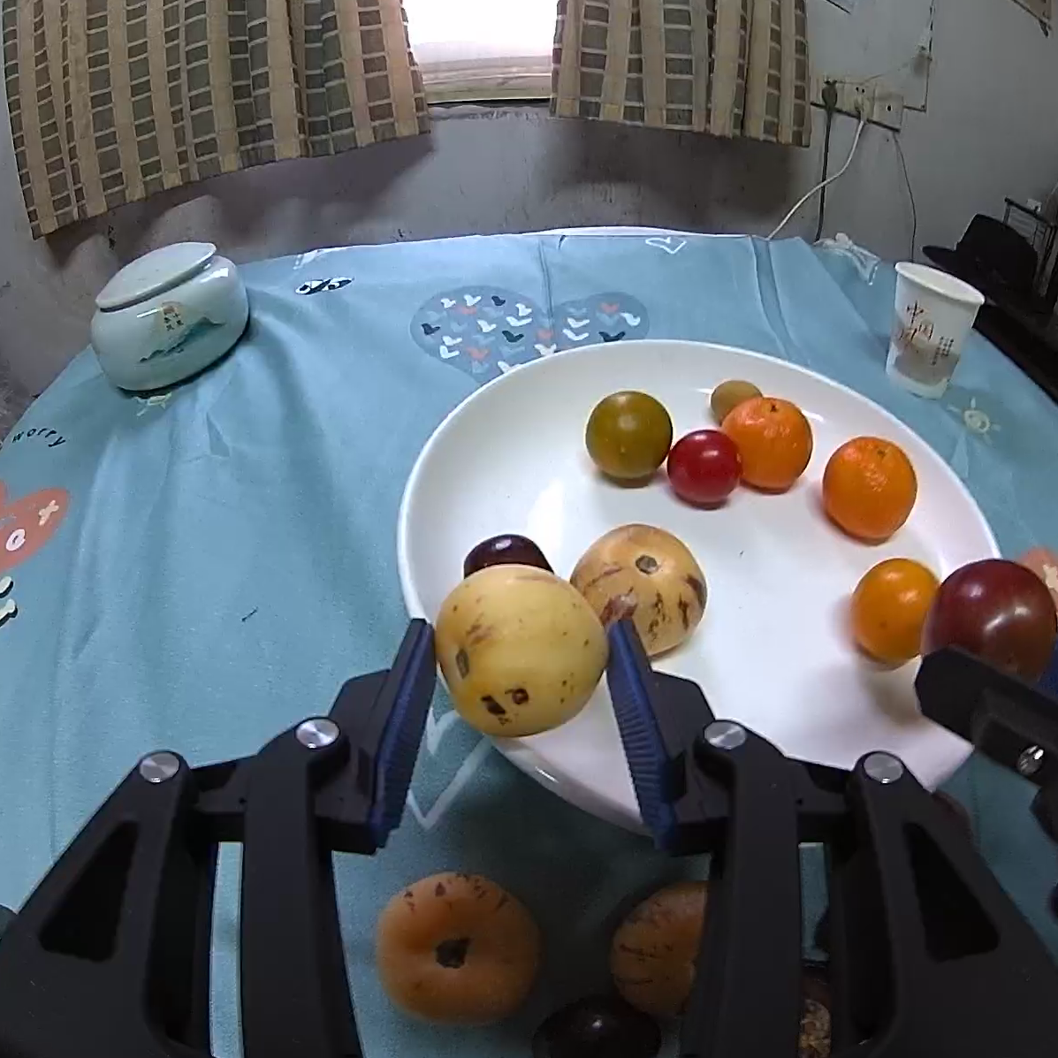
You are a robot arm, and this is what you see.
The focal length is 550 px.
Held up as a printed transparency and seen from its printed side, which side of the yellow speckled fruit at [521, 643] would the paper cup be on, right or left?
Right
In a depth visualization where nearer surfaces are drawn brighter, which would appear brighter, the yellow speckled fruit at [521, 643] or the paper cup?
The yellow speckled fruit
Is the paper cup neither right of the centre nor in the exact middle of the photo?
No
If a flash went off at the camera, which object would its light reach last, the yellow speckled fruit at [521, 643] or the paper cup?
The paper cup
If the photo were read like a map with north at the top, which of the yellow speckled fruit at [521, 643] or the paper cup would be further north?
The paper cup
